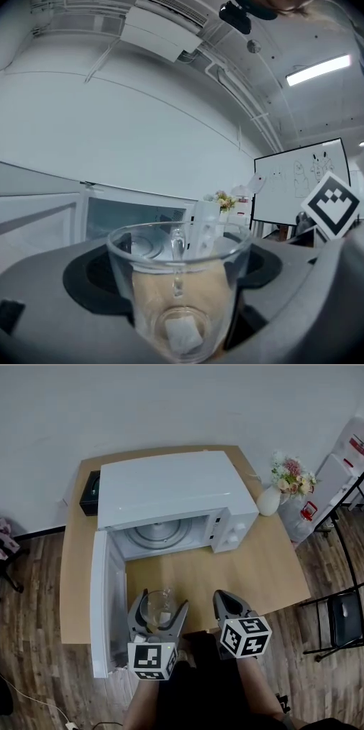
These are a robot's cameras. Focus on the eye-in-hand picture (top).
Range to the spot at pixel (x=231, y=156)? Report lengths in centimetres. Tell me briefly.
In camera coordinates, the spot at pixel (x=231, y=156) has a depth of 190 centimetres.
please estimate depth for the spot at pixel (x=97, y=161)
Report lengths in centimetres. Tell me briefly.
The spot at pixel (x=97, y=161) sits 81 centimetres from the camera.
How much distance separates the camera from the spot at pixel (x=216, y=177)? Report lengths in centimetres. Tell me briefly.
The spot at pixel (x=216, y=177) is at a depth of 162 centimetres.
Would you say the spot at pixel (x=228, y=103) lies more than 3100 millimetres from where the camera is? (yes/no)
no
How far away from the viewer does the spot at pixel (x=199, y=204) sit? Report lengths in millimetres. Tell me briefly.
The spot at pixel (x=199, y=204) is at a depth of 375 millimetres.
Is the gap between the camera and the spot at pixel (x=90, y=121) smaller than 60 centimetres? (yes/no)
no
